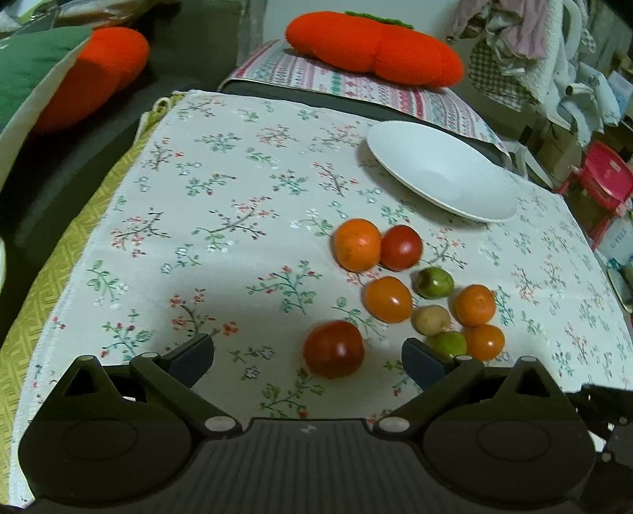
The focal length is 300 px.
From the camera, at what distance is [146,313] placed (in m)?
0.19

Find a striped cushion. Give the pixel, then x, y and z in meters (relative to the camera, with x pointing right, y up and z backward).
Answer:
(356,85), at (0.083, 0.315, -0.428)

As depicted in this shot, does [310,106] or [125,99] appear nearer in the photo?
[125,99]

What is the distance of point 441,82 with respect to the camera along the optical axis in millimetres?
427

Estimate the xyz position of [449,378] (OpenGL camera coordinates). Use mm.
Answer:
(43, -33, -78)

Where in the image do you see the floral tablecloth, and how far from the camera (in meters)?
(237, 206), 0.269 meters

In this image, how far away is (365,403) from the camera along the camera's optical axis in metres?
0.18

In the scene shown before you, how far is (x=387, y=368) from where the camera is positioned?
19.5cm

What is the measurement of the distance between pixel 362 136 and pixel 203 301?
32.8cm

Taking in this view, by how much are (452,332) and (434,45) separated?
0.52 m

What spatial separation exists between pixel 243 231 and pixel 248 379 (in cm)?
12.8

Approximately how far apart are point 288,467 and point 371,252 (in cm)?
19.3

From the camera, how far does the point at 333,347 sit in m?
0.17

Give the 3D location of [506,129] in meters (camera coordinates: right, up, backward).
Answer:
(1.437, 1.021, -1.605)

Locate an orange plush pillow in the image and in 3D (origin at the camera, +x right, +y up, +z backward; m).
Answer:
[374, 50], at (0.110, 0.365, -0.379)

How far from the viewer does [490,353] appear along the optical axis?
0.649ft

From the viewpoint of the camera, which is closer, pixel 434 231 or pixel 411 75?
pixel 434 231

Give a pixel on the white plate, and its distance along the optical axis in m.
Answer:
(439, 174), 0.369 m

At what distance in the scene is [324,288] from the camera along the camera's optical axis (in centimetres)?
22.7

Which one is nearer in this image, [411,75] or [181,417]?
[181,417]

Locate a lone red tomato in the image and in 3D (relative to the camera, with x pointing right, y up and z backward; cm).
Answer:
[333,349], at (1.5, -4.7, -17.1)

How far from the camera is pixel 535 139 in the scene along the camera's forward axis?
1.55m
